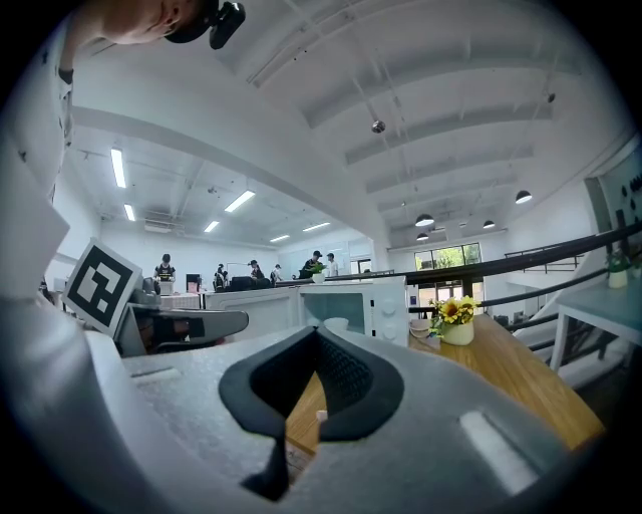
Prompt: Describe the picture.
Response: A fisheye view from a gripper shows a wooden table with a white microwave and a pot of yellow flowers, in a bright white room with people in the background.

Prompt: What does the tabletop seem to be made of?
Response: Light brown wood

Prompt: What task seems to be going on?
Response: Someone seems to be moving a hand-held gripper over a wooden table, perhaps to use the microwave there.

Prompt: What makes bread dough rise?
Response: Yeast

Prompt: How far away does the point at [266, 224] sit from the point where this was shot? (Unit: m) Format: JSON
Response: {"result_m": 5.56}

